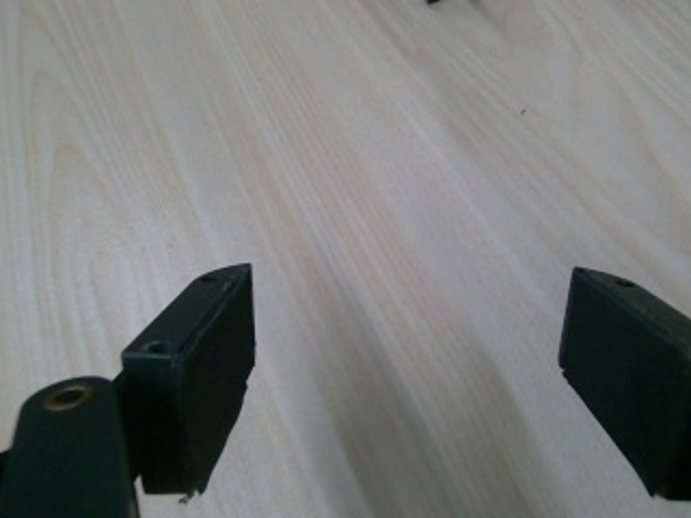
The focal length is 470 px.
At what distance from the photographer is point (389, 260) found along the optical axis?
0.147 m

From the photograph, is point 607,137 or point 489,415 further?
point 607,137

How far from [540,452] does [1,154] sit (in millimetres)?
213

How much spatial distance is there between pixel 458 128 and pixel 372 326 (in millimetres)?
77

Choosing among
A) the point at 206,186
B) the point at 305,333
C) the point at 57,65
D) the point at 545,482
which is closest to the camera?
the point at 545,482

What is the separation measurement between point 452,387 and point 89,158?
0.499 ft

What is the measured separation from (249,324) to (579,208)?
4.36 inches

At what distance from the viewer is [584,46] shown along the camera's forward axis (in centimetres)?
17.0

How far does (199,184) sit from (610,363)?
138mm

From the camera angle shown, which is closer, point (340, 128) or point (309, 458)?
point (309, 458)

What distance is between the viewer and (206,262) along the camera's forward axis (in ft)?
0.507

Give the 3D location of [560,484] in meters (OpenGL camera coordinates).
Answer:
(0.055, -0.058, -0.118)

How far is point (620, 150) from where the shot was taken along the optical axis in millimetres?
152

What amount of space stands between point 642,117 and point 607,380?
11.6 cm

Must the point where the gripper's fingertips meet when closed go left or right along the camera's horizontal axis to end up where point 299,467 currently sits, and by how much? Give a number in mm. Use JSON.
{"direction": "left", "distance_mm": 25}

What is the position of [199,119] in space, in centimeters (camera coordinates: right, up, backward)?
(-5.5, 5.2, -17.8)

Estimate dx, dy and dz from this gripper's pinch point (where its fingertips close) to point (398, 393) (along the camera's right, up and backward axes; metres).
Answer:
(0.002, -0.032, -0.020)

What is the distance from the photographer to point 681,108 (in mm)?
156

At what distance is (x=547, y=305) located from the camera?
0.447ft

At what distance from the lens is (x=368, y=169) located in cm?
16.1

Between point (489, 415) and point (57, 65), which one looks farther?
point (57, 65)

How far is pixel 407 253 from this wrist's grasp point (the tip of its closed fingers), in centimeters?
3.7

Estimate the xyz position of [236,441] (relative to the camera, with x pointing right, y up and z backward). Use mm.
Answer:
(-30, -51, -132)

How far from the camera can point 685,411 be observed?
0.065 m

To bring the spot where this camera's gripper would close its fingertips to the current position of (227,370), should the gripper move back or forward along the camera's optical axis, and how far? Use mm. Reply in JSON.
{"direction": "back", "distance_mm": 28}

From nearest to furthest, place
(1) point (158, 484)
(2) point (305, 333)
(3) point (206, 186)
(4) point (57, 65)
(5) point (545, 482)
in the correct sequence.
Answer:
1. (1) point (158, 484)
2. (5) point (545, 482)
3. (2) point (305, 333)
4. (3) point (206, 186)
5. (4) point (57, 65)

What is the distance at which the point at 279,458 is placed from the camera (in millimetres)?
129
